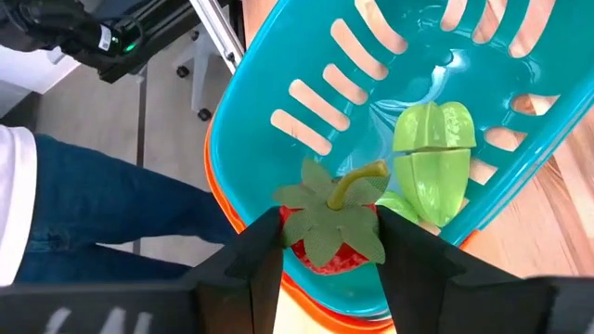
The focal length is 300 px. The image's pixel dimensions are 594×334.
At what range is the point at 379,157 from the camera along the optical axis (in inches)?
9.39

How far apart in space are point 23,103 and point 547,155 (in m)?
4.491

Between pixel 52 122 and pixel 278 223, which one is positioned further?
pixel 52 122

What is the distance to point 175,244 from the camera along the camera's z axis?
1.520 meters

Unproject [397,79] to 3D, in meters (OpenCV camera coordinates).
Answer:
(0.078, -0.072, 0.244)

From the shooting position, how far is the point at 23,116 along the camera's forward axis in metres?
3.281

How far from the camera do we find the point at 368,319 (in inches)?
5.26

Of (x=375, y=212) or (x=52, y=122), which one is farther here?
(x=52, y=122)

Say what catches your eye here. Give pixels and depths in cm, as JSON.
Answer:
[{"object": "green leafy cap", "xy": [331, 227], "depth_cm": 9.1}]

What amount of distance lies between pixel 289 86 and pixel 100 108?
2.803m

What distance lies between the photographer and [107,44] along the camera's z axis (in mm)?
454

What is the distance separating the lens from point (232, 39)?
0.338m

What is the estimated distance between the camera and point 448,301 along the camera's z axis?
0.190 ft

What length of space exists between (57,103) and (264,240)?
3.768m

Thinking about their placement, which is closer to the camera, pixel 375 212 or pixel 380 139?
pixel 375 212

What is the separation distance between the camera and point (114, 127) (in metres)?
2.259

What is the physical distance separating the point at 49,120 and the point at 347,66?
145.58 inches

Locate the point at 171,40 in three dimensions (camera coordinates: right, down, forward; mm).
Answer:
(-191, -186, 436)
